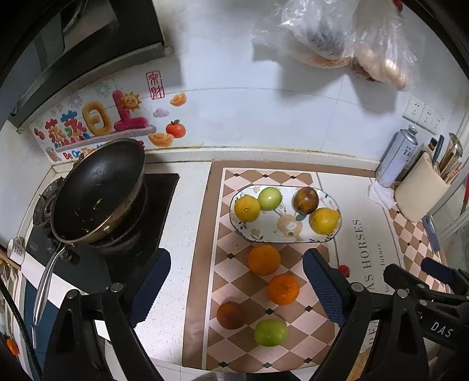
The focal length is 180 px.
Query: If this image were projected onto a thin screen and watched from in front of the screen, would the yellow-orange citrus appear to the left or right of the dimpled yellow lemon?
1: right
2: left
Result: 2
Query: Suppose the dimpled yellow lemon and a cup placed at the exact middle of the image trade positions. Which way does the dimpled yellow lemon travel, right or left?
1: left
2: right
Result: 1
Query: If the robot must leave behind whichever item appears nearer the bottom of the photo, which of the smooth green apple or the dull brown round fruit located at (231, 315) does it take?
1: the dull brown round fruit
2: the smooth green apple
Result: 2
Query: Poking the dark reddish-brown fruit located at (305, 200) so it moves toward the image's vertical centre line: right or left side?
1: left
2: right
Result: 2
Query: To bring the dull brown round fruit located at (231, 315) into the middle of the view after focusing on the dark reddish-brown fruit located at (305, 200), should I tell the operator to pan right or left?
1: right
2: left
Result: 2
